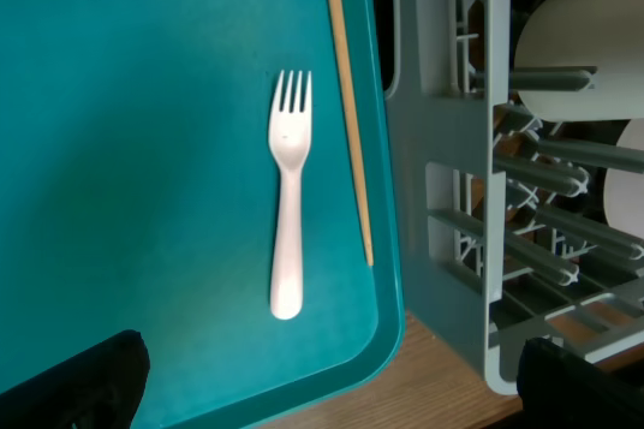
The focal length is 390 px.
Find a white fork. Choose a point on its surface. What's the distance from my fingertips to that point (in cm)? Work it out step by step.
Where the fingertips would meet: pixel (329, 351), depth ≈ 9.5 cm
White fork: pixel (291, 120), depth ≈ 22.7 cm
Forward = object depth − fingertip depth = 22.7 − 9.5 = 13.2 cm
Right of the fingertips ≈ -2.4 cm
Down from the fingertips ≈ -8.7 cm
Total distance = √(forward² + right² + down²) = √(13.2² + (-2.4)² + (-8.7)²) = 16.0 cm
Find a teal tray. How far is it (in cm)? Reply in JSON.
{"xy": [112, 170], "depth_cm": 21.0}
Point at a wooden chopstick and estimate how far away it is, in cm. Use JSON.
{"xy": [363, 222], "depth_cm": 26.7}
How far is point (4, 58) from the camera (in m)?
0.181
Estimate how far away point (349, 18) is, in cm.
21.8
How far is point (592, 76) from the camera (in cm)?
18.9
